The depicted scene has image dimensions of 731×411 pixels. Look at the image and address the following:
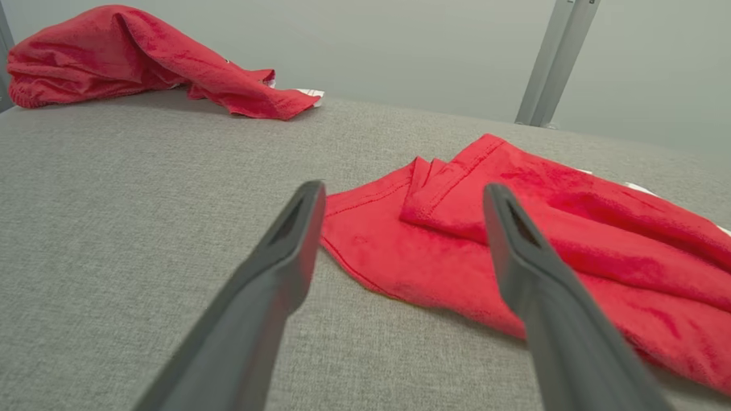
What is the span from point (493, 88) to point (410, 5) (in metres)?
0.215

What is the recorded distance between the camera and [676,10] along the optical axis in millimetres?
590

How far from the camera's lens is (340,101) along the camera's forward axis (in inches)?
16.99

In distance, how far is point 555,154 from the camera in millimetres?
373

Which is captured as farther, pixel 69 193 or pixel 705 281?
pixel 69 193

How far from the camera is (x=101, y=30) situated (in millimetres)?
309

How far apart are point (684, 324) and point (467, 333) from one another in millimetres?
110

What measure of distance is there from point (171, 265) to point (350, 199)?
0.115 meters

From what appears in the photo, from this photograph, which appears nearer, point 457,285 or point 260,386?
point 260,386

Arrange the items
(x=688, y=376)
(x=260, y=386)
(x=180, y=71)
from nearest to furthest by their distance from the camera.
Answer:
(x=260, y=386)
(x=688, y=376)
(x=180, y=71)

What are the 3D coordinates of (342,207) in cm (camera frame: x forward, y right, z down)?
(26.4, -1.5, 0.1)

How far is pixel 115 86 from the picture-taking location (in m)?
0.367

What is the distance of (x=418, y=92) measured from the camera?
72.0 centimetres

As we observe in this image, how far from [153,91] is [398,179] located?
280 mm

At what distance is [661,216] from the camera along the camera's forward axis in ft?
0.800

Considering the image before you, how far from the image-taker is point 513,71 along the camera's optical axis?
2.234ft

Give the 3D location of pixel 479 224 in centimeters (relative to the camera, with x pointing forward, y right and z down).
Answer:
(24.6, 7.2, 1.2)

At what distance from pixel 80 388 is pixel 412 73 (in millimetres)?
649

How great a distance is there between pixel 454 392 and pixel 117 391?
149 mm

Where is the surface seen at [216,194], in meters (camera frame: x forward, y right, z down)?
(0.275, -0.102, -0.008)

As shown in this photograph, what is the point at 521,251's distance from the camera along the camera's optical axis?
80 millimetres

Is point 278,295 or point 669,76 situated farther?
point 669,76

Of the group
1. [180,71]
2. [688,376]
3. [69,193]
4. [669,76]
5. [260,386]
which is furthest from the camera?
[669,76]
